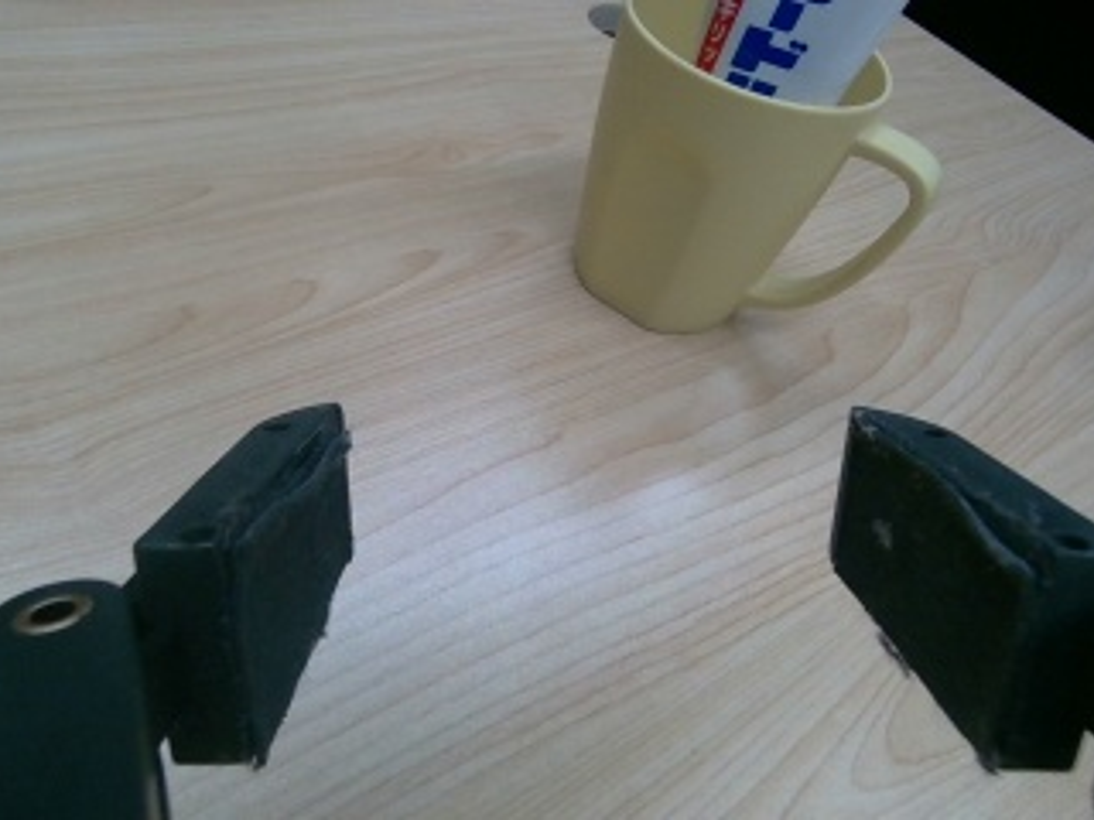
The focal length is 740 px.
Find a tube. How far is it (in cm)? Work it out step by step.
Location: (791, 42)
Edge pixels: (699, 52), (873, 52)
Apparent span = 873 - 699 = 174 px
Physical span ≈ 4.8 cm
Distance = focal length × physical span / apparent span = 740 × 4.8 / 174 = 20.4 cm
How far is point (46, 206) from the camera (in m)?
0.26
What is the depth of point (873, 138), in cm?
22.2
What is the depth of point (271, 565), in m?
0.07
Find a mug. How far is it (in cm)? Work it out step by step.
Location: (705, 182)
Edge pixels: (593, 146), (920, 219)
Apparent span = √((920 - 593)² + (219 - 146)²) = 335 px
Physical span ≈ 10.6 cm
Distance = focal length × physical span / apparent span = 740 × 10.6 / 335 = 23.4 cm
